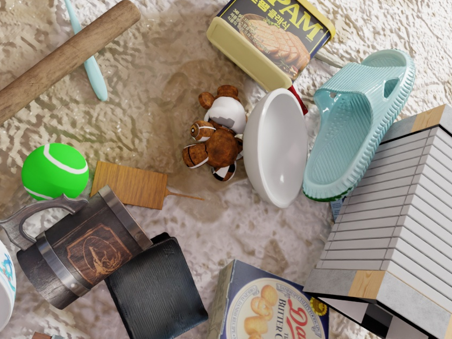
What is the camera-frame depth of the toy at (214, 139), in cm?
61.9
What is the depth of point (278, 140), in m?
0.60
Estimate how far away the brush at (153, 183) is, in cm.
58.4
